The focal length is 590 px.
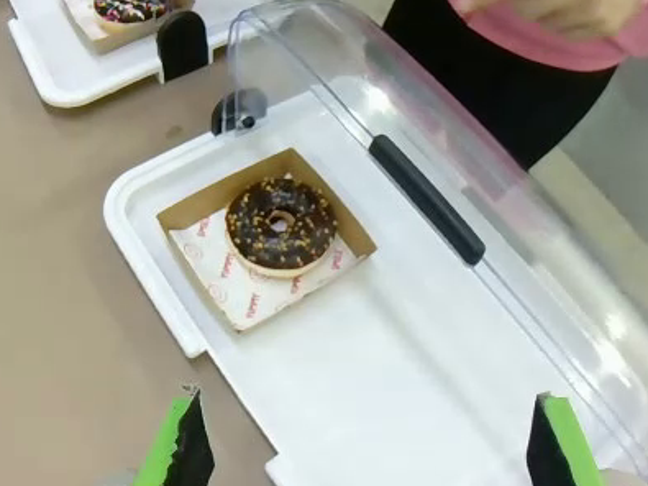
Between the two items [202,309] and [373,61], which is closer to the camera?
[373,61]

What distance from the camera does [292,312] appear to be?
492 mm

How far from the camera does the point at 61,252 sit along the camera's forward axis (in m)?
0.497

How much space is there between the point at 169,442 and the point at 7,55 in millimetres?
652

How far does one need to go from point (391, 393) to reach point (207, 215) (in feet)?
0.729

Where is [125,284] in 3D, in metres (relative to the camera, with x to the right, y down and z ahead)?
(-0.171, 0.036, 0.491)

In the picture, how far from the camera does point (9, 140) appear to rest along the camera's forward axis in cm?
54.9

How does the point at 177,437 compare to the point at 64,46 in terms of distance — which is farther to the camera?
the point at 64,46

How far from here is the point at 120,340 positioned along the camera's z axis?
0.466m

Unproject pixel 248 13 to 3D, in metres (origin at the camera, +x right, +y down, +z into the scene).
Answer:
(-0.057, -0.168, 0.412)

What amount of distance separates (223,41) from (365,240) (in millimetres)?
282

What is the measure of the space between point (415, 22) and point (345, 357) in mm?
517

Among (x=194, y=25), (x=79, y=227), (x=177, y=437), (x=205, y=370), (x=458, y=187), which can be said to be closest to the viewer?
(x=177, y=437)

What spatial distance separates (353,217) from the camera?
509mm

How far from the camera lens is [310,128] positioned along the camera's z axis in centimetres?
59.2

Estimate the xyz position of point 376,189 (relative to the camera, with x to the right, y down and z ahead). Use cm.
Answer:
(5.0, -5.1, 56.5)

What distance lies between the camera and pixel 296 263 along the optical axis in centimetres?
48.6

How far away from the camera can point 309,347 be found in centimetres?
47.9

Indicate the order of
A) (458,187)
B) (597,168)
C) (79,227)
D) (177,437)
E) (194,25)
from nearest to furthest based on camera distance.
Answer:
(177,437), (458,187), (79,227), (194,25), (597,168)

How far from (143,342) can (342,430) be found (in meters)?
0.176

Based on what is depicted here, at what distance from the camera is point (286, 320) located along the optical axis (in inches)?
19.21

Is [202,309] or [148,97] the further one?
[148,97]

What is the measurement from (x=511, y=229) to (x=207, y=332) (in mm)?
252
